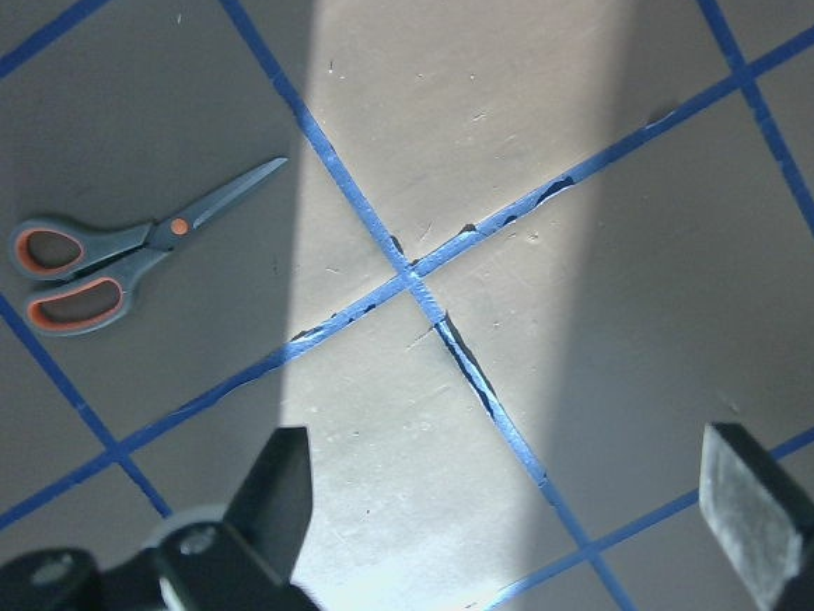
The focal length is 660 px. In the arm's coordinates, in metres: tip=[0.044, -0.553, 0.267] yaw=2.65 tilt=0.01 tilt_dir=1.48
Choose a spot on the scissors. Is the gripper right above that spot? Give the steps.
Scissors: at (98, 266)
Going straight down, the gripper lands at: (485, 244)
Offset right in the picture: about -0.244 m
Offset up in the picture: about -0.010 m
Picture right, in the arm's axes = (cos(yaw), sin(yaw)) = (cos(2.65), sin(2.65)) = (-0.882, 0.472)
Picture up, in the arm's axes = (-sin(yaw), cos(yaw)) = (-0.472, -0.882)
Move = offset right * picture right + offset up * picture up = -0.244 * (-0.882, 0.472) + (-0.010) * (-0.472, -0.882) = (0.220, -0.106) m
Goal = tip + move = (0.044, -0.553) + (0.220, -0.106) = (0.264, -0.659) m
Distance to move = sqrt(0.220^2 + (-0.106)^2) = 0.244 m
Lined up (within 0.02 m)? 0.244 >= 0.02, so no
